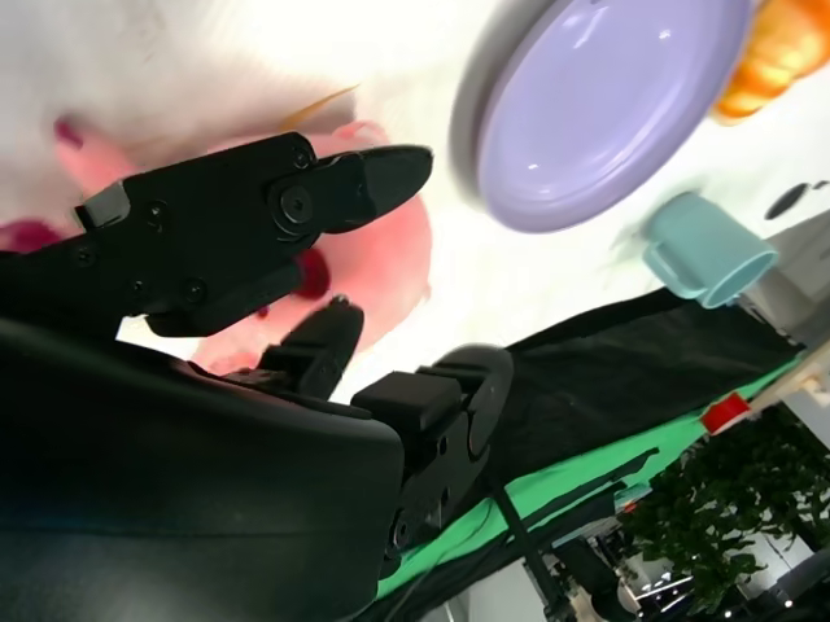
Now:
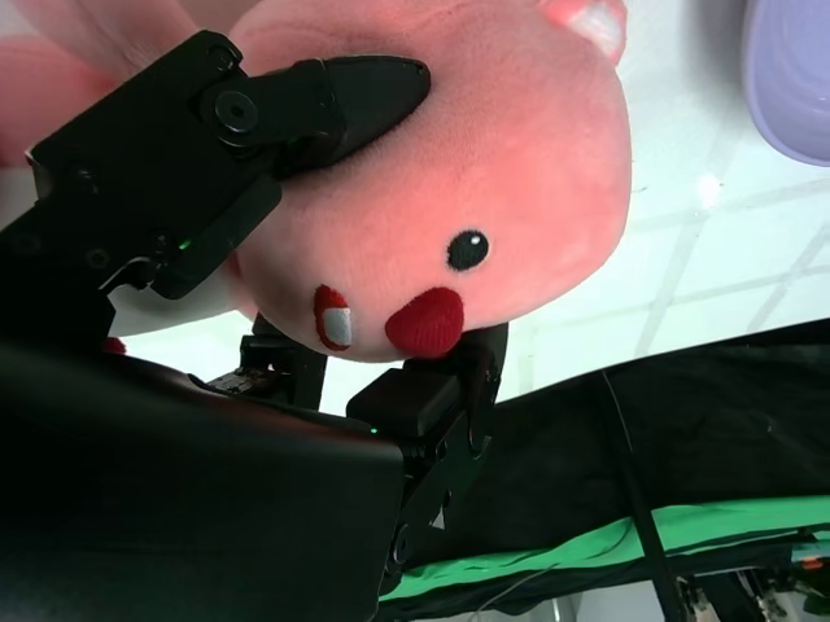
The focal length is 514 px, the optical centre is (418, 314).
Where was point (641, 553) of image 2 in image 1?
[505, 526]
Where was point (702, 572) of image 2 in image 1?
[557, 539]
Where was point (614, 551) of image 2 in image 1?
[483, 528]
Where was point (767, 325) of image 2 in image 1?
[544, 325]
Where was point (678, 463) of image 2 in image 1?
[516, 444]
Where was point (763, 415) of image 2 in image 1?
[565, 393]
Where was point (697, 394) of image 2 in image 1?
[518, 388]
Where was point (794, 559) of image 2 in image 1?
[617, 506]
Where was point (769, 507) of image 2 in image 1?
[583, 461]
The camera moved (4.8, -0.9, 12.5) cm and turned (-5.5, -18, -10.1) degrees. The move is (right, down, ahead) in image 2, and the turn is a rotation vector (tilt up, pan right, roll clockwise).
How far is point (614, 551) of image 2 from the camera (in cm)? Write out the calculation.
In image 1: (483, 528)
Lens distortion: small
With the camera's turn undone = (483, 528) rotated by (5.5, 18, 10.1) degrees = (615, 510)
Shift in y = 510 − 551 = -41 px
Pixels from centre = 510 − 314 = 196 px
Depth = (focal length × move down − pixels from centre × move ahead) ÷ shift = (514 × (-0.9) − 196 × 12.5) ÷ (-41) = (-462.6 − 2450) ÷ (-41) = -2912.6 ÷ (-41) = 71.0 cm
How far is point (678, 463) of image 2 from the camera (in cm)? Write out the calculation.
In image 1: (516, 444)
Lens distortion: small
With the camera's turn undone = (516, 444) rotated by (5.5, 18, 10.1) degrees = (672, 435)
Shift in y = 435 − 463 = -28 px
Pixels from centre = 435 − 314 = 121 px
Depth = (focal length × move down − pixels from centre × move ahead) ÷ shift = (514 × (-0.9) − 121 × 12.5) ÷ (-28) = (-462.6 − 1512.5) ÷ (-28) = -1975.1 ÷ (-28) = 70.5 cm
